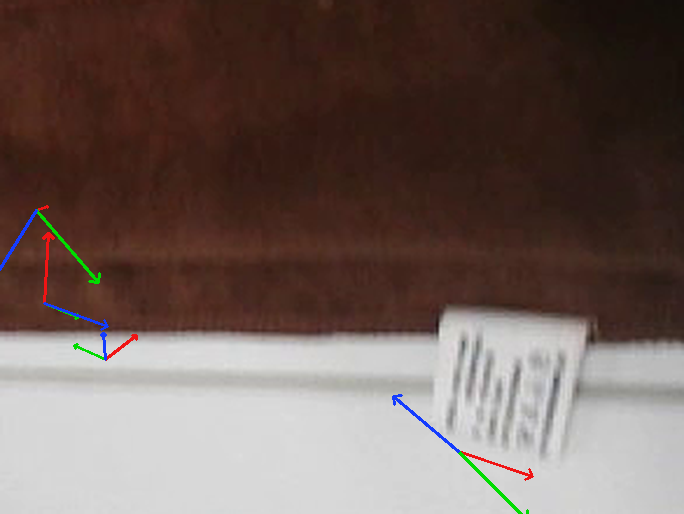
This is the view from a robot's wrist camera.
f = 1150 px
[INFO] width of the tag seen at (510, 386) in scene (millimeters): 26
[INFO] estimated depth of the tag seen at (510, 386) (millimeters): 219
